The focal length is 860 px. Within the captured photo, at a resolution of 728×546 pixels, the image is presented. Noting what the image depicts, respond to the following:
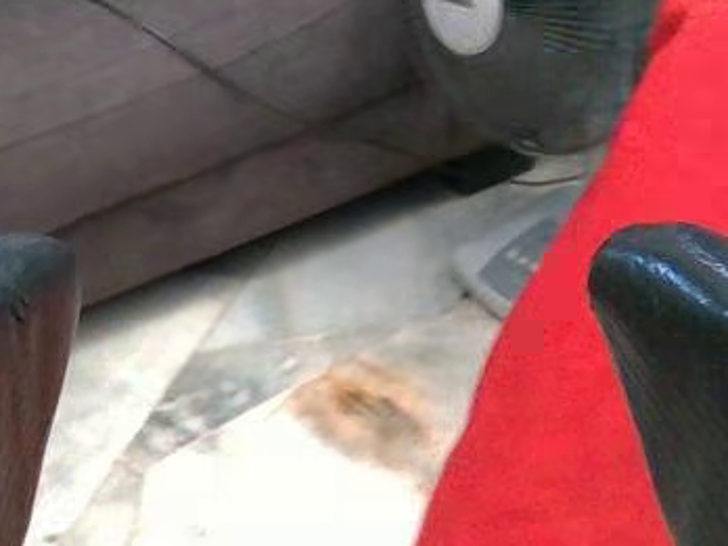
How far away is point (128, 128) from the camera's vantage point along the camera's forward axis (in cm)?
88.6

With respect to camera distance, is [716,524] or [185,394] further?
[185,394]

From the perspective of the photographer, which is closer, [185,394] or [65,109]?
[65,109]

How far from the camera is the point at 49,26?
85.6 centimetres

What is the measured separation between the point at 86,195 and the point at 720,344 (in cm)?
90.5

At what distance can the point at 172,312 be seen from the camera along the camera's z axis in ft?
3.698

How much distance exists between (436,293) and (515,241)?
119mm

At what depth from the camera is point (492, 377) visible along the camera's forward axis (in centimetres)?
62.3

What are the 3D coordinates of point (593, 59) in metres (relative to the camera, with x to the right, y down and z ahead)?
(0.197, -0.186, 0.751)

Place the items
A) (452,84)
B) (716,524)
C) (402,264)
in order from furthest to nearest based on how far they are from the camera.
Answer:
(402,264) → (452,84) → (716,524)

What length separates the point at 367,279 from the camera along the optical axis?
1.130 m

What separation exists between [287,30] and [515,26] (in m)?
0.271

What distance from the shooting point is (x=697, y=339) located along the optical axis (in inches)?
3.31

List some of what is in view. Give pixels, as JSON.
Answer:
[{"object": "pillow", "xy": [540, 492]}]

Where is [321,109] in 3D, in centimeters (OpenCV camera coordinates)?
(-5.1, -19.1, 98.6)

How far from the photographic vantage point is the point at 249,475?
2.970 ft

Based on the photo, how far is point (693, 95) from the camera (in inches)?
20.87

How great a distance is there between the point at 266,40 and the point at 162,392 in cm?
43.0
